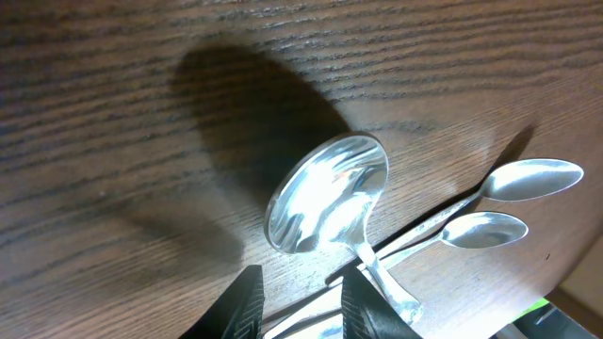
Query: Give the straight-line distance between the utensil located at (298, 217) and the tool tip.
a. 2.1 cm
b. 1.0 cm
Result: a.
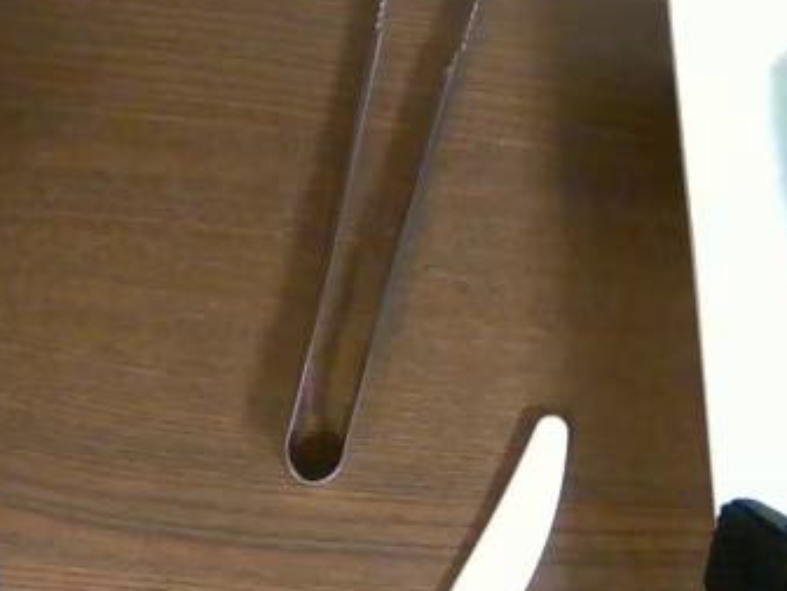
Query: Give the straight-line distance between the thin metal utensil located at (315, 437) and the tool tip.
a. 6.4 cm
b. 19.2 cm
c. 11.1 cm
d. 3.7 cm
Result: b.
